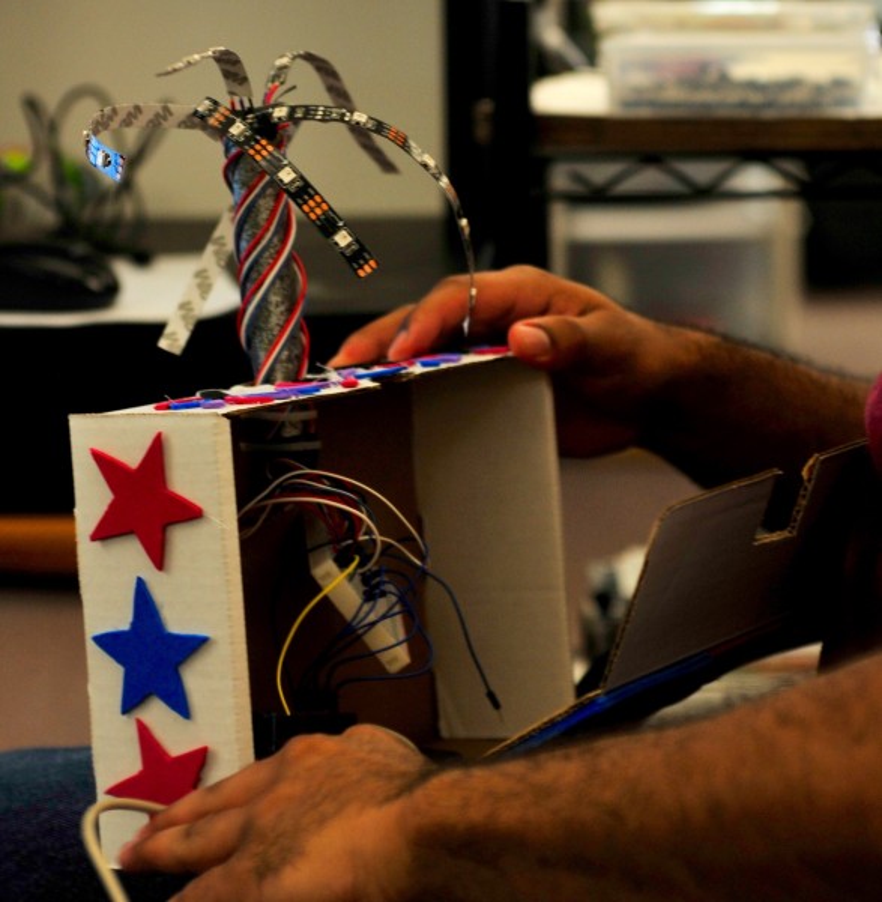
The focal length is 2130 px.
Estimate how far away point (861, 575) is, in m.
1.15
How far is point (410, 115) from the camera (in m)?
2.34
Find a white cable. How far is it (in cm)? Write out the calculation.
Location: (95, 841)
Edges: (107, 896), (117, 799)
Span in the image = sqrt((117 - 107)**2 + (896 - 799)**2) = 98 px
Real span ~ 4.1 cm
Distance = focal length * real span / span in the image = 2130 * 4.1 / 98 = 89.1 cm
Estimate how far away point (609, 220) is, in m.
3.21
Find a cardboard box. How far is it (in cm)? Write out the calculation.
Location: (265, 579)
Edges: (89, 624), (558, 489)
Span in the image = sqrt((558 - 89)**2 + (624 - 489)**2) = 488 px
Real span ~ 24.2 cm
Distance = focal length * real span / span in the image = 2130 * 24.2 / 488 = 105.6 cm
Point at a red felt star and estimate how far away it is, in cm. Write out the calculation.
Location: (141, 501)
Edges: (104, 451), (161, 569)
Span in the image = sqrt((161 - 104)**2 + (569 - 451)**2) = 131 px
Real span ~ 5.6 cm
Distance = focal length * real span / span in the image = 2130 * 5.6 / 131 = 91.1 cm
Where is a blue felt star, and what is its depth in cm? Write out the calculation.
Location: (151, 656)
Edges: (137, 578), (182, 716)
Span in the image = sqrt((182 - 137)**2 + (716 - 578)**2) = 145 px
Real span ~ 6.3 cm
Distance = focal length * real span / span in the image = 2130 * 6.3 / 145 = 92.5 cm
